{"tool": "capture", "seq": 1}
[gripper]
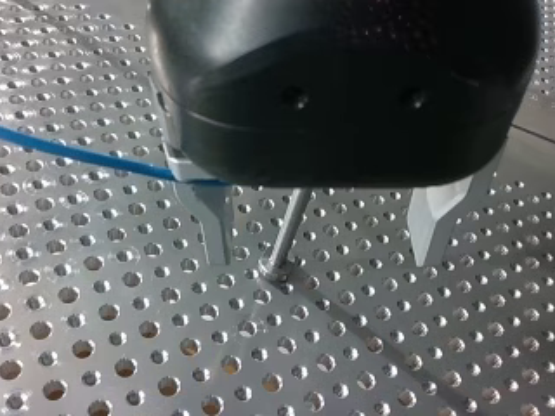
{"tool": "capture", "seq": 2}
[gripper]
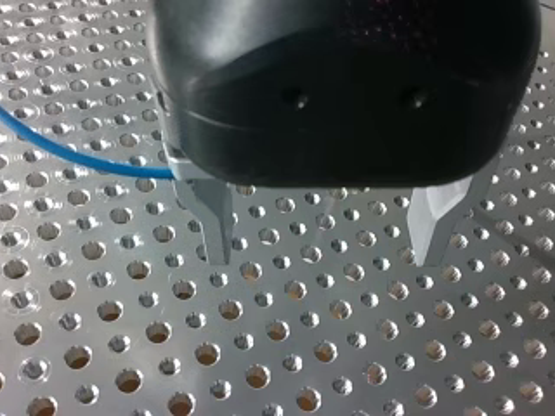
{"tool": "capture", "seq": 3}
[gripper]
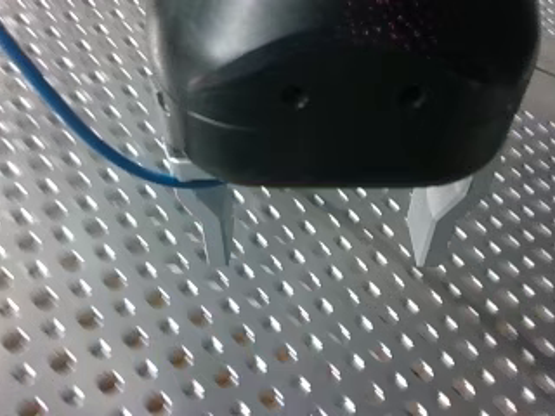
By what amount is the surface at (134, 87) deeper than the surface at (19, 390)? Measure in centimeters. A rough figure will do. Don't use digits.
Eleven centimetres.
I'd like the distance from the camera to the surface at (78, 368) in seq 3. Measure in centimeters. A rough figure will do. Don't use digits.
Twenty centimetres.
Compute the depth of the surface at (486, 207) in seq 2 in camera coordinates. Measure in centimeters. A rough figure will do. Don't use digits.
Twenty-six centimetres.
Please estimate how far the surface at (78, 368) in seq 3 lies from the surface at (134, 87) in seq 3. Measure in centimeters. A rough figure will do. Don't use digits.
Seventeen centimetres.
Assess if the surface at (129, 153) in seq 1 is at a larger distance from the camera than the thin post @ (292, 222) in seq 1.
Yes.
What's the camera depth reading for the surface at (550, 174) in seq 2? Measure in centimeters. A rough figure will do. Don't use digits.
Twenty-eight centimetres.
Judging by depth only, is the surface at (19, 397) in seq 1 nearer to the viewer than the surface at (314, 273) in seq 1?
Yes.
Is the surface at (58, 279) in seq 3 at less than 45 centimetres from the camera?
Yes.
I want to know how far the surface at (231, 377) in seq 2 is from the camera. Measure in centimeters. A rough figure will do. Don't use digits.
Eighteen centimetres.
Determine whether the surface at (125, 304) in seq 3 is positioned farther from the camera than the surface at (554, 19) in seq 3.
No.
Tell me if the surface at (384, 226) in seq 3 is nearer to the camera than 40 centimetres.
Yes.
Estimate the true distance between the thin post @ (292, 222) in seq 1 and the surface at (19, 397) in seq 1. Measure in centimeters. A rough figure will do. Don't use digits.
Thirteen centimetres.
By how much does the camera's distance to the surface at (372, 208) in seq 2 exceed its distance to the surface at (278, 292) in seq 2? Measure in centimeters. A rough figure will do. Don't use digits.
Four centimetres.
